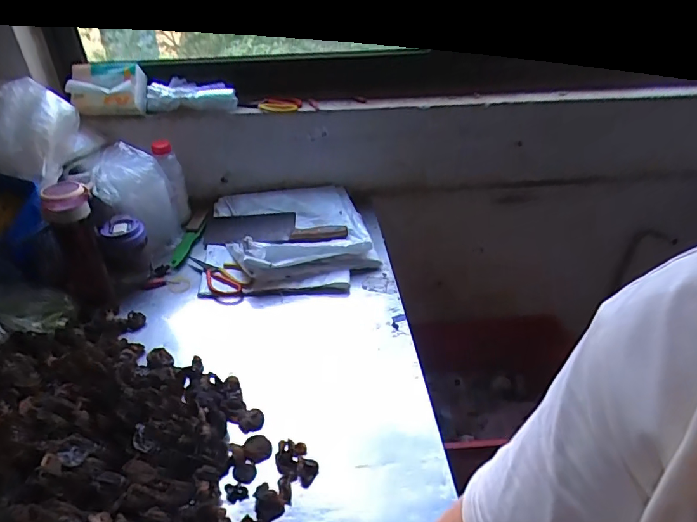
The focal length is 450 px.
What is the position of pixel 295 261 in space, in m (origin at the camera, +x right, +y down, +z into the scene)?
(-0.107, 0.001, 0.886)

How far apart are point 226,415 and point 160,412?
9.2 centimetres

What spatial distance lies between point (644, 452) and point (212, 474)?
51.5cm

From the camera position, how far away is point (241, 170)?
1115 millimetres

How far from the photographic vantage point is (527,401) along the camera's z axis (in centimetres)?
162.9

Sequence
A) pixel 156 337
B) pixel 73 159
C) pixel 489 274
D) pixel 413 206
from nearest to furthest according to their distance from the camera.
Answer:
pixel 156 337 < pixel 73 159 < pixel 413 206 < pixel 489 274

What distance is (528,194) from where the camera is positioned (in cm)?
127.7

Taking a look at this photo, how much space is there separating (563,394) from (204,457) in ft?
1.60

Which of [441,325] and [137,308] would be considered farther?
[441,325]

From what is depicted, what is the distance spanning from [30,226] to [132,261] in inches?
7.22

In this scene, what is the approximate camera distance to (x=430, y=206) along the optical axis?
1.28 m

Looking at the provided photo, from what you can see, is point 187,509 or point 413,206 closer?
point 187,509

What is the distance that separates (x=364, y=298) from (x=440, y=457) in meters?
0.33

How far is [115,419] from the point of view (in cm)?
58.1

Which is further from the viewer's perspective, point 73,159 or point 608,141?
point 608,141

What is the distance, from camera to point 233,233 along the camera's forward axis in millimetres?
1001

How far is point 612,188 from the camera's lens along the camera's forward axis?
128.6 centimetres

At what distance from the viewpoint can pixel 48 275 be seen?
2.590 ft

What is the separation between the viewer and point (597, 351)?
241 millimetres

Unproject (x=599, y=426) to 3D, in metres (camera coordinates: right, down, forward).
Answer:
(0.121, 0.080, 0.229)

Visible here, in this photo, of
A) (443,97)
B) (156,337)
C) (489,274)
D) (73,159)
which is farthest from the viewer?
(489,274)

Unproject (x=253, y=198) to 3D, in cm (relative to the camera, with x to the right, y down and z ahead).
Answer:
(-23.0, -15.0, 106.2)

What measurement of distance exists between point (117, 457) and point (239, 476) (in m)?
0.16
